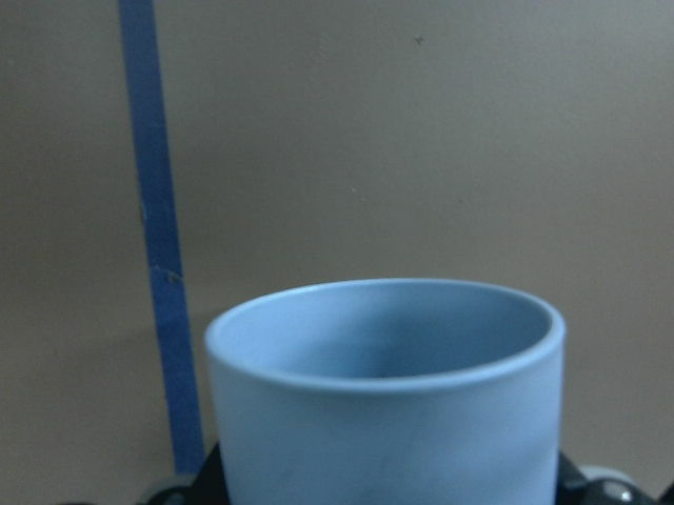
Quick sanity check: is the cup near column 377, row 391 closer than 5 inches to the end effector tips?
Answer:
Yes
